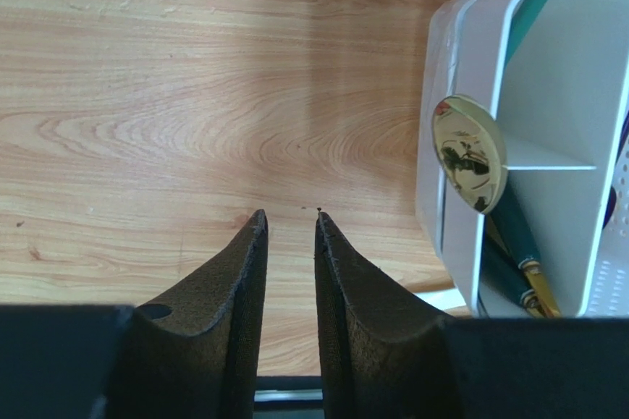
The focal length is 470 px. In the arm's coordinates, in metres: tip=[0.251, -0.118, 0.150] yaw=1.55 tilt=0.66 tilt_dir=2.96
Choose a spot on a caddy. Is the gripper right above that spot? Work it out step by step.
Caddy: at (530, 61)
Going straight down, the gripper lands at: (263, 141)
Gap right in the image ≈ 0.112 m
Gap up in the image ≈ 0.050 m
Image right, in the arm's axes = (cos(yaw), sin(yaw)) = (cos(1.55), sin(1.55)) = (0.021, 1.000)
Image up, in the arm's axes = (-sin(yaw), cos(yaw)) = (-1.000, 0.021)
Move = gap right × image right + gap up × image up = 0.112 × (0.021, 1.000) + 0.050 × (-1.000, 0.021) = (-0.048, 0.113) m
Goal = tip + move = (0.251, -0.118) + (-0.048, 0.113) = (0.203, -0.005) m
Length of the move = √((-0.048)² + 0.113²) = 0.123 m
Lined up (within 0.02 m)? 0.123 ≥ 0.02, so no
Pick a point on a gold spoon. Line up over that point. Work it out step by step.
Gold spoon: at (468, 153)
Going straight down, the gripper lands at: (263, 141)
Gap right in the image ≈ 0.056 m
Gap up in the image ≈ 0.022 m, after correcting for the viewing angle (in raw pixels, the point is below the landing spot)
Image right, in the arm's axes = (cos(yaw), sin(yaw)) = (cos(1.55), sin(1.55)) = (0.021, 1.000)
Image up, in the arm's axes = (-sin(yaw), cos(yaw)) = (-1.000, 0.021)
Move = gap right × image right + gap up × image up = 0.056 × (0.021, 1.000) + 0.022 × (-1.000, 0.021) = (-0.021, 0.056) m
Goal = tip + move = (0.251, -0.118) + (-0.021, 0.056) = (0.230, -0.062) m
Length of the move = √((-0.021)² + 0.056²) = 0.060 m
Lined up already (within 0.02 m)? 0.060 ≥ 0.02, so no
